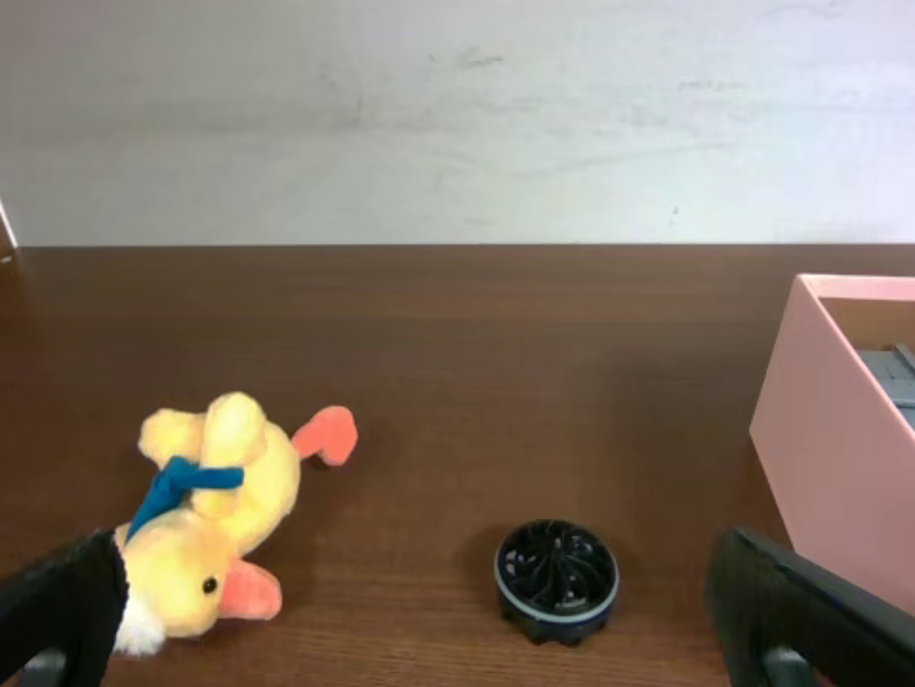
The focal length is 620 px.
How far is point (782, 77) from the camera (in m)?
0.51
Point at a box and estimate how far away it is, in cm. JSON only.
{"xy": [881, 521], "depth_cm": 22.1}
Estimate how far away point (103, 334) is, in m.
0.51
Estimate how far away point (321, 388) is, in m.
0.43
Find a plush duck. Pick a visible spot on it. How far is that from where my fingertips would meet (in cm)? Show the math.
Where the fingertips would meet: pixel (415, 564), depth ≈ 9.5 cm
Plush duck: pixel (223, 455), depth ≈ 27.1 cm
Forward = object depth − fingertip depth = 27.1 − 9.5 = 17.6 cm
Right of the fingertips ≈ -8.6 cm
Down from the fingertips ≈ 1.4 cm
Distance = √(forward² + right² + down²) = √(17.6² + (-8.6)² + 1.4²) = 19.6 cm
